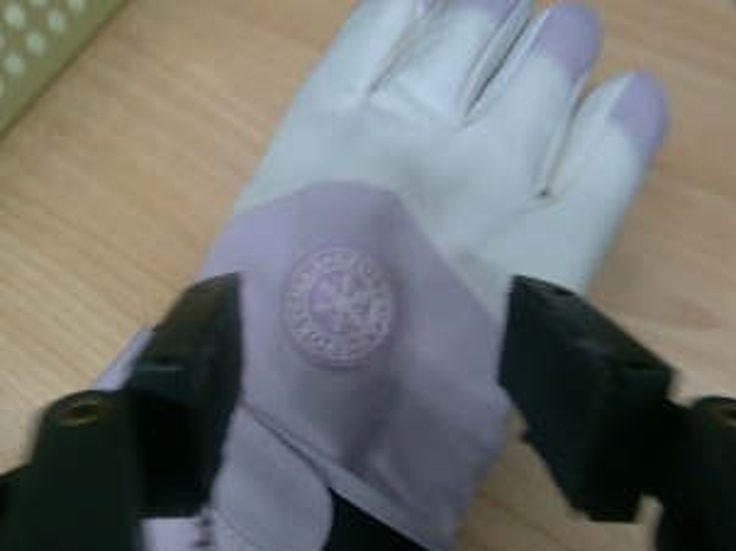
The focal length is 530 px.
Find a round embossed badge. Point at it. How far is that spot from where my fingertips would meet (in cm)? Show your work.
Where the fingertips would meet: at (362, 323), depth ≈ 11.2 cm
Round embossed badge: at (337, 298), depth ≈ 11.0 cm
Ahead = object depth - fingertip depth = 11.0 - 11.2 = -0.2 cm
Right of the fingertips ≈ -0.5 cm
Down from the fingertips ≈ -0.5 cm
Total distance = √(ahead² + right² + down²) = √((-0.2)² + (-0.5)² + (-0.5)²) = 0.7 cm
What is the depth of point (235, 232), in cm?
14.8
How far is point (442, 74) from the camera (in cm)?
15.3
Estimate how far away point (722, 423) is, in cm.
6.3
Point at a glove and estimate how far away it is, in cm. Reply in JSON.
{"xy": [449, 176], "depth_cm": 13.0}
